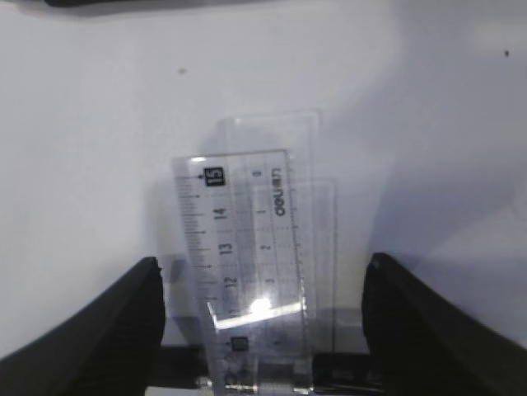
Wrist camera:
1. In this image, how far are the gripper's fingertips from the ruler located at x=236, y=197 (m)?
0.031m
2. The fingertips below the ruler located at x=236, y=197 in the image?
yes
